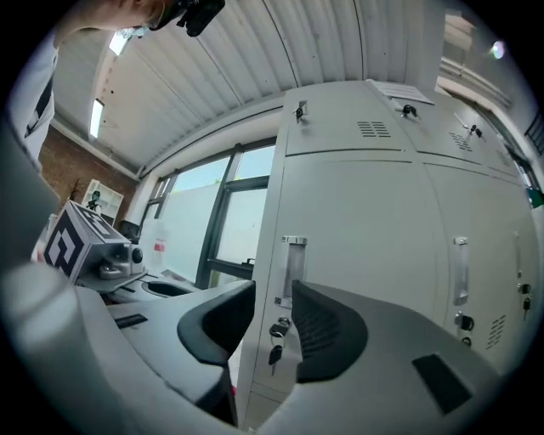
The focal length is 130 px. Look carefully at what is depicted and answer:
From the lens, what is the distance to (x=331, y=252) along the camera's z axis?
0.554ft

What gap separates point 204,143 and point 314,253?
209.9 cm

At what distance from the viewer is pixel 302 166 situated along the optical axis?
242mm

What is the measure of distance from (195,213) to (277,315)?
66.02 inches

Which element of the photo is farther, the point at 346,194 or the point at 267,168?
the point at 267,168

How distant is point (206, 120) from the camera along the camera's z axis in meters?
1.509

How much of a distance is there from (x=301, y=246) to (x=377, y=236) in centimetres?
11.4

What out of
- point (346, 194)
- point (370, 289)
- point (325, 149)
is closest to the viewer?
point (370, 289)

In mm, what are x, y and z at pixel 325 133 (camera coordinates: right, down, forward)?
(122, -192, 252)

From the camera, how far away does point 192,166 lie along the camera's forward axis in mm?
2050

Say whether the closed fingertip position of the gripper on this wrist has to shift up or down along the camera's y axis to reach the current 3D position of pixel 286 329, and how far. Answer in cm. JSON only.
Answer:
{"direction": "down", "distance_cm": 10.4}

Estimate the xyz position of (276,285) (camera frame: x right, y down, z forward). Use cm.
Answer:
(0.7, 10.2, 18.0)

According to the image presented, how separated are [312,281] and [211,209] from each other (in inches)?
57.02

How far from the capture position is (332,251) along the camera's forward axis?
16.9 cm

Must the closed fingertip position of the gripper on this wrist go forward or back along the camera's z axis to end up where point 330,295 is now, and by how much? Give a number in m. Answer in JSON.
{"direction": "back", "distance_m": 0.033}

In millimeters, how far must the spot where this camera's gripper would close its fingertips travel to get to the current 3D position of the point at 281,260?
88

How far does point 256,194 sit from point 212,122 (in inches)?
50.88

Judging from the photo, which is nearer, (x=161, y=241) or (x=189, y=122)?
(x=161, y=241)

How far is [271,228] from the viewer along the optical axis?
21.7 centimetres

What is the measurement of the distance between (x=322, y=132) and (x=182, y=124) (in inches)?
96.62

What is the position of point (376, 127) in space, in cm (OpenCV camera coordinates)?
(24.1, -20.8, 20.9)

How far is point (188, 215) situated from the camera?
5.178 ft

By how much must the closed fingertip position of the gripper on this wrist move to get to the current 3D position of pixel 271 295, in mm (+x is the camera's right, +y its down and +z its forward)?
(6, 65, 70)

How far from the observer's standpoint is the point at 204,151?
175.6 cm

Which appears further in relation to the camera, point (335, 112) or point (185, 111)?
point (185, 111)

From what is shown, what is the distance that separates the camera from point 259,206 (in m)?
1.129

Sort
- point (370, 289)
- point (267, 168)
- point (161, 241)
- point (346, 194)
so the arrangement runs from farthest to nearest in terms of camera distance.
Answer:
point (267, 168) → point (161, 241) → point (346, 194) → point (370, 289)
